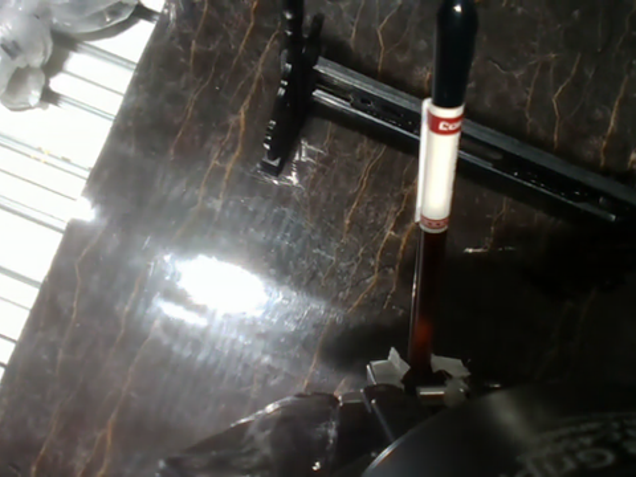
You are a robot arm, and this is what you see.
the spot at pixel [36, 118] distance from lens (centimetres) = 46
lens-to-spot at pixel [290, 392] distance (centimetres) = 45
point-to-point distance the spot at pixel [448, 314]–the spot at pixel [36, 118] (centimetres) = 35
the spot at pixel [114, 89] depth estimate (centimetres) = 47
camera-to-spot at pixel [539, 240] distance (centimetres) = 47
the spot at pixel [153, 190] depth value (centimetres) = 46
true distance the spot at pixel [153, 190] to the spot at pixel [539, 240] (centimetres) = 30
